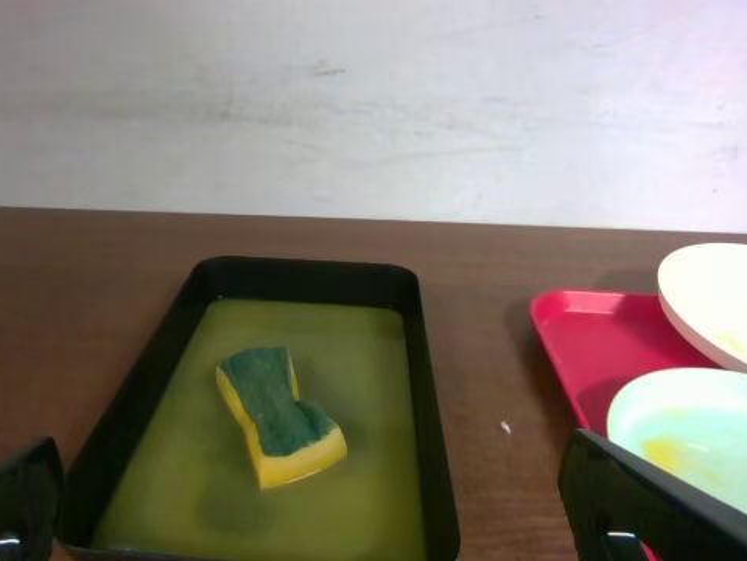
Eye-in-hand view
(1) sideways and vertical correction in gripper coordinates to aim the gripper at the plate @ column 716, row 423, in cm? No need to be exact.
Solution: right 26 cm, down 16 cm
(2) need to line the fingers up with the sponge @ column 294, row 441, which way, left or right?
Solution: left
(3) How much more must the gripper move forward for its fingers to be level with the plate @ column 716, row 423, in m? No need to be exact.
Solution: approximately 0.18 m
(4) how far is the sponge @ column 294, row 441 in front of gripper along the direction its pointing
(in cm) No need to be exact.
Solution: approximately 15 cm
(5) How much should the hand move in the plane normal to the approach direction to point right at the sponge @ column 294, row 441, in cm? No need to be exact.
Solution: left 1 cm, down 14 cm
